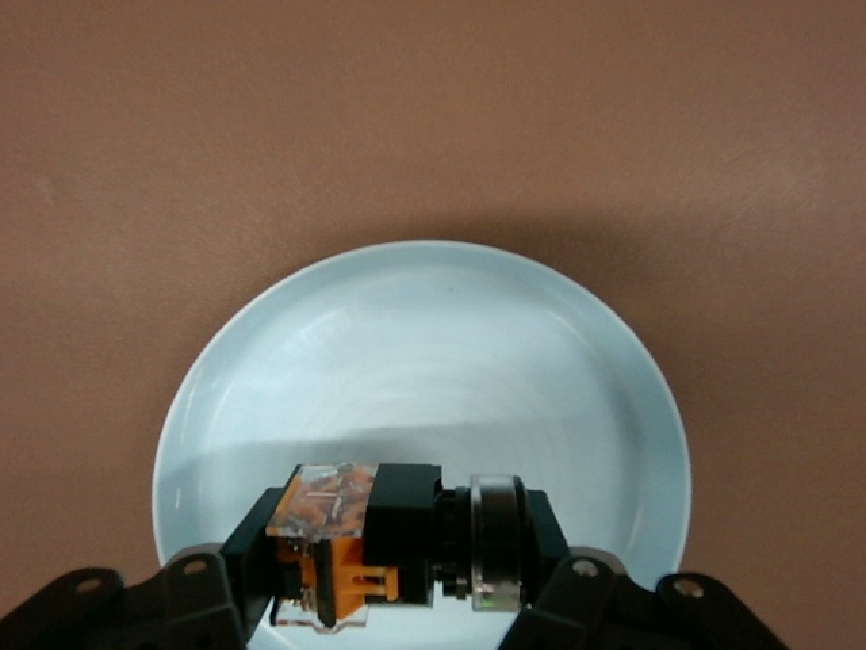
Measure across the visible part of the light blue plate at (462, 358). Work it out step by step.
Physical span ~ 16.9 cm
Edge pixels: (178, 395), (679, 420)
Apparent span = sqrt((679 - 178)**2 + (420 - 395)**2) = 502 px
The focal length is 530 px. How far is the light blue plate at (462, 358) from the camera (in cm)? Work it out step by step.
Distance = focal length * physical span / apparent span = 530 * 16.9 / 502 = 17.8 cm
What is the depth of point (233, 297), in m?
0.187
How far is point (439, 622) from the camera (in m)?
0.203
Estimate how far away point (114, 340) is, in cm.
18.7
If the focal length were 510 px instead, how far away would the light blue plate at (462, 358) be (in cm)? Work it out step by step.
Distance = focal length * physical span / apparent span = 510 * 16.9 / 502 = 17.2 cm
